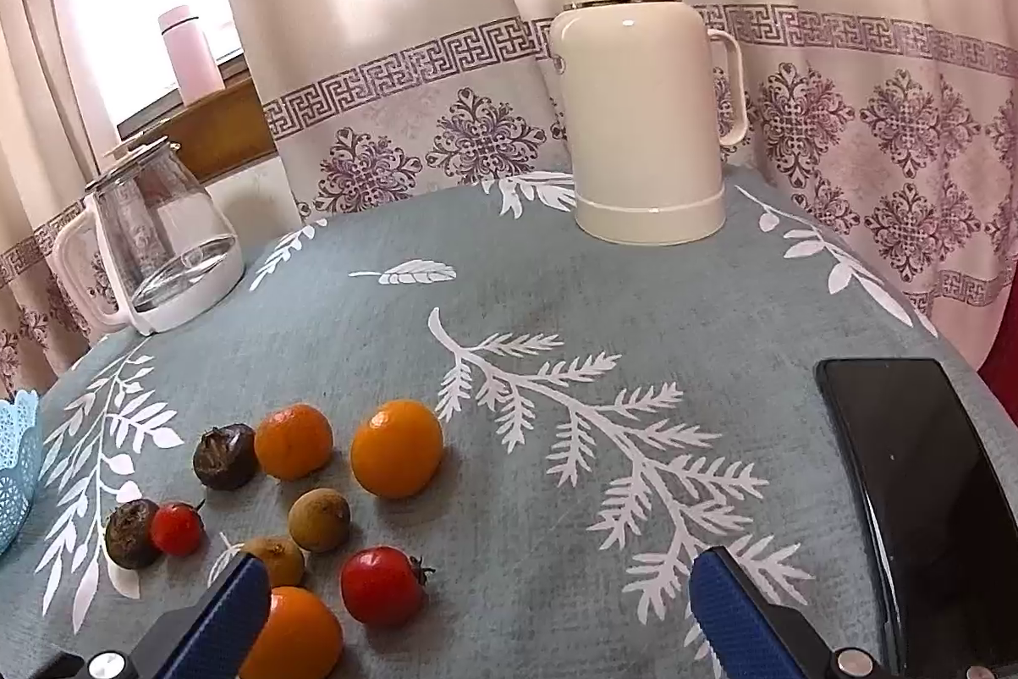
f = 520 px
The tomato less wide than 1 centimetre? no
